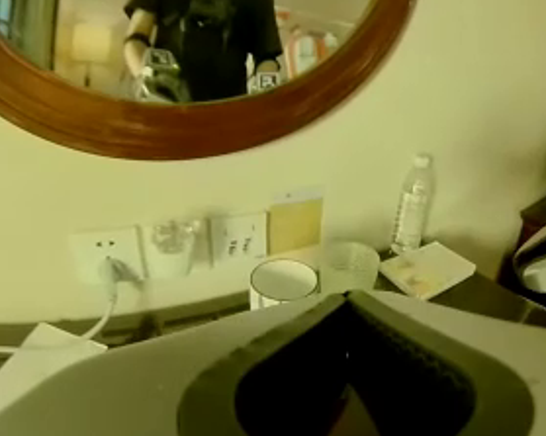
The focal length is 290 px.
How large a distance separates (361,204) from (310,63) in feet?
0.951

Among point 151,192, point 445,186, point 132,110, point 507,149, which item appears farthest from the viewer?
point 507,149

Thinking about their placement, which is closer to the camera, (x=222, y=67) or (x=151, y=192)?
(x=222, y=67)

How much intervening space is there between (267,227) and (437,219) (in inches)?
18.54

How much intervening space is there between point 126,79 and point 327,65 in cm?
27.7

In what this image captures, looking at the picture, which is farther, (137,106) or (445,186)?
(445,186)

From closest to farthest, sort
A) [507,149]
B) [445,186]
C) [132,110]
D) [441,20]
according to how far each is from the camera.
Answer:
[132,110] < [441,20] < [445,186] < [507,149]

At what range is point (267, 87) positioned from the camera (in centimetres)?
38.4

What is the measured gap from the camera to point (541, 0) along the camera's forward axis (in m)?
0.557

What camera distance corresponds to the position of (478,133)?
644mm

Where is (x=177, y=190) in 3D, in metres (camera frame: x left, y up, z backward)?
(0.134, 0.035, -0.420)

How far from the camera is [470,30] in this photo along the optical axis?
49.0 cm

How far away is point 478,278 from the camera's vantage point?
52.1cm

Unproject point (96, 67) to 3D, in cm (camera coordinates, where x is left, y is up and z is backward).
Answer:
(21.5, 16.2, -30.6)

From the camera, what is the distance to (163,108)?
346 millimetres

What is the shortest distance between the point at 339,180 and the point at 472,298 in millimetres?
335

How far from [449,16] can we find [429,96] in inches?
7.47

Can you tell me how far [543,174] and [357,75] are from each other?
1.210m

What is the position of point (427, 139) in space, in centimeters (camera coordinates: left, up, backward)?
(-33.4, 16.2, -56.9)

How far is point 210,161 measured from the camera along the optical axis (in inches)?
16.51

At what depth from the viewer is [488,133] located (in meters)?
0.664

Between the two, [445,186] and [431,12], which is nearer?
[431,12]

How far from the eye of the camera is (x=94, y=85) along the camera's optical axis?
312 millimetres
